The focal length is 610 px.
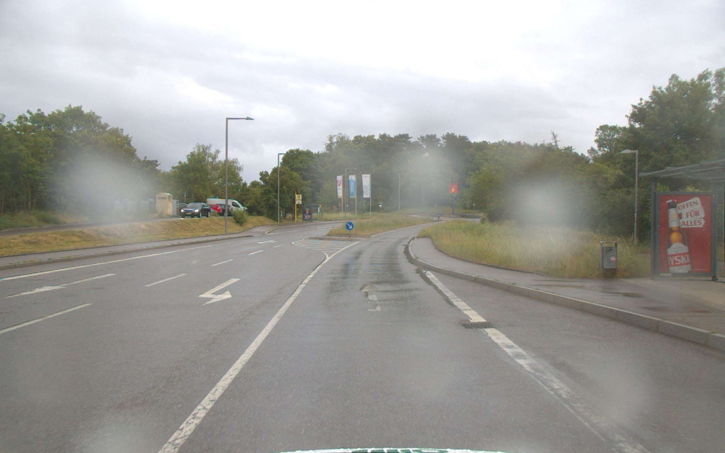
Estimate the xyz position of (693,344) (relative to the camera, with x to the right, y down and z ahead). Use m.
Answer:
(4.07, 1.45, 7.65)

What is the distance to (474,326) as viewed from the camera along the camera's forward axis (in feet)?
30.8

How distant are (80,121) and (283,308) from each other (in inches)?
2243

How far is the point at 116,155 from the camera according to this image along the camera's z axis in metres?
48.0

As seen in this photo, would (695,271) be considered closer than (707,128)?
Yes

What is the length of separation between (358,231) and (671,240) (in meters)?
37.4

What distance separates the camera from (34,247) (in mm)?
22628

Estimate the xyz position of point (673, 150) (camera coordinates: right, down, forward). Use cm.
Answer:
(1526, -347, 3055)

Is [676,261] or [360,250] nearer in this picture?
[676,261]

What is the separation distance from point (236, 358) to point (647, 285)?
954 cm

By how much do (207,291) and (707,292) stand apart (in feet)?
32.8

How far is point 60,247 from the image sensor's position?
23.8 m

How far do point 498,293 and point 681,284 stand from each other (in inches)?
150

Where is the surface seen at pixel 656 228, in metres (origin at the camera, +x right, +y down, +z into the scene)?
(6.72, 0.12, 14.23)

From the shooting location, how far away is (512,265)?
58.1 ft

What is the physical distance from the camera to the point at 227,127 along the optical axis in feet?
146

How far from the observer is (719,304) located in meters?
10.00

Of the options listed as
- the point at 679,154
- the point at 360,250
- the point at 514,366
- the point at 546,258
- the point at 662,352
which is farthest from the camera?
the point at 360,250

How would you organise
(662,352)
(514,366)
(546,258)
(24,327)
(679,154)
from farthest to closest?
(679,154), (546,258), (24,327), (662,352), (514,366)

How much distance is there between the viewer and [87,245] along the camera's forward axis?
25004 mm

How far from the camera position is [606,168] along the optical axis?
58.7 metres

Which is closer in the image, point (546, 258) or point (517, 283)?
point (517, 283)

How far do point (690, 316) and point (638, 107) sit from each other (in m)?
27.5
